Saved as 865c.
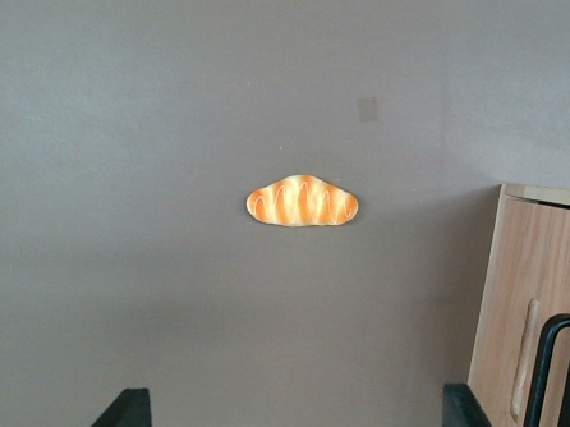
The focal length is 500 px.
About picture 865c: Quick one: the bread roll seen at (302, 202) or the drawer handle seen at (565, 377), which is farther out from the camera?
The bread roll
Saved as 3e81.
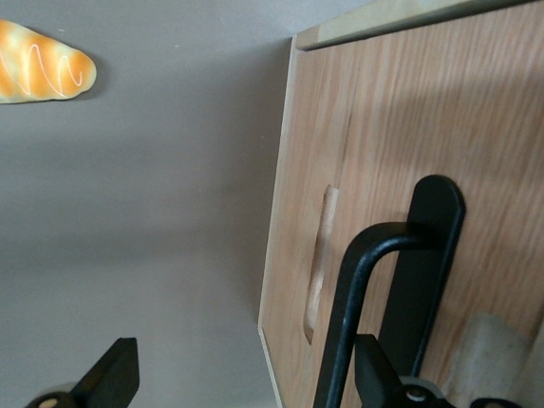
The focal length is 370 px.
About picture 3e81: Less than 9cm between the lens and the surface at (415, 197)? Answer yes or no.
No
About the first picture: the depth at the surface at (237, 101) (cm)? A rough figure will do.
63cm
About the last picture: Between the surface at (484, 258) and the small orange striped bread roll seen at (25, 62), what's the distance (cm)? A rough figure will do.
34cm
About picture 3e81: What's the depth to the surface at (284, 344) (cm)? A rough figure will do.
35cm
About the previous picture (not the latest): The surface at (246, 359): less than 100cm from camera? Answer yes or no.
Yes
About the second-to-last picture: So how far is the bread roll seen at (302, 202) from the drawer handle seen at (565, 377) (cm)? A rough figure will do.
33cm
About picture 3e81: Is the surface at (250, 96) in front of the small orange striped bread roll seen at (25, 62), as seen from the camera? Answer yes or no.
No
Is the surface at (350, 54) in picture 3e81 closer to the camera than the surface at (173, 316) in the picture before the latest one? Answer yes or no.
Yes
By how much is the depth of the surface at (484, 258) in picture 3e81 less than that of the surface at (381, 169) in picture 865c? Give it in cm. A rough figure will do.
49cm
